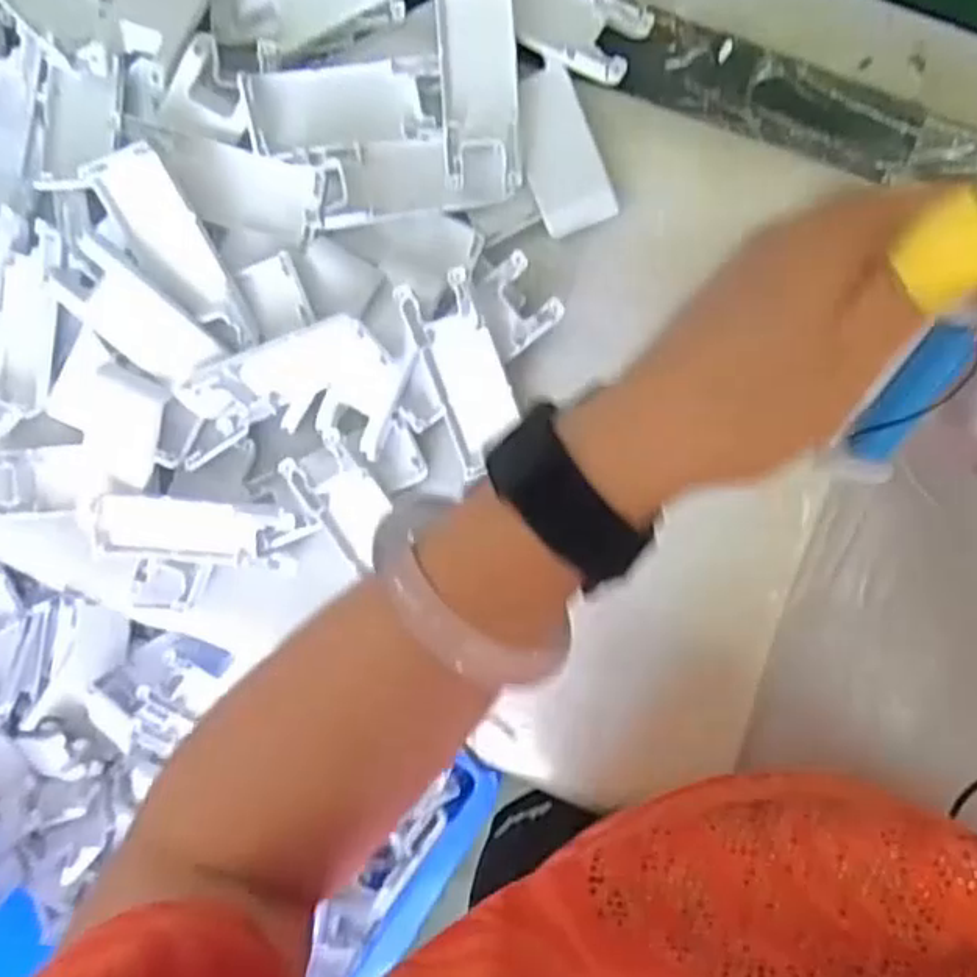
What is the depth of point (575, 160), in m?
0.467
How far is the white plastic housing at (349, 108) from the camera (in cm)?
46.4
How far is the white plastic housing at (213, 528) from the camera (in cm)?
49.9
